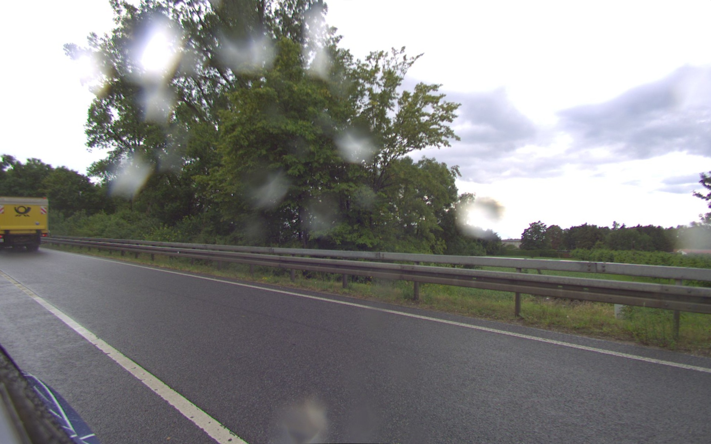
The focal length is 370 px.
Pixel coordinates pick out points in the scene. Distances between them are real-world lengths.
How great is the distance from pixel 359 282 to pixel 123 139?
50.1 m

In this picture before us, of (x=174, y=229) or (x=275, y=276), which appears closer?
(x=275, y=276)

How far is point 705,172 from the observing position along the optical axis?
19.7 m

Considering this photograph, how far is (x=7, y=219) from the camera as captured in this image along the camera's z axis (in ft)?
69.7

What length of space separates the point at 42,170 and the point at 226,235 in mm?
44808

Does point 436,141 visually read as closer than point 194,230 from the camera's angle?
Yes

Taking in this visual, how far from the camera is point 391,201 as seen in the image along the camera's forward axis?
1422 cm

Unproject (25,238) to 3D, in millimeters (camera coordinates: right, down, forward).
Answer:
(-20830, 1076, 23715)

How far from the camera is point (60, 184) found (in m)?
45.7

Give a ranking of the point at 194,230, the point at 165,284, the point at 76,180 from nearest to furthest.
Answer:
1. the point at 165,284
2. the point at 194,230
3. the point at 76,180

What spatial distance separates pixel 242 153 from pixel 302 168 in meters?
2.59

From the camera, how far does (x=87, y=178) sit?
46391 mm

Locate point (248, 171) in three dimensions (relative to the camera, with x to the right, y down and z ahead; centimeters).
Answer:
(-361, -171, 1318)

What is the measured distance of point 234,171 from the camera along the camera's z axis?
50.4 ft

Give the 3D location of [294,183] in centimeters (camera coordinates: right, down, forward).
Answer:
(-207, -135, 1378)

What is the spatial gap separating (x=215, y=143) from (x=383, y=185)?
1000 cm

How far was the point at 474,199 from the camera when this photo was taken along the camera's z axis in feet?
104

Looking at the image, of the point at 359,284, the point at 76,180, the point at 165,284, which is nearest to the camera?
the point at 165,284

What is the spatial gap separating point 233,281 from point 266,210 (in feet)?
18.3

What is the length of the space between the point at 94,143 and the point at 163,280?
4226cm

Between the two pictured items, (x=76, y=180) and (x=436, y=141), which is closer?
(x=436, y=141)

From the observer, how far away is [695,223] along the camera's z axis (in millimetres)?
22167

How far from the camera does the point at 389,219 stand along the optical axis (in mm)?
13209
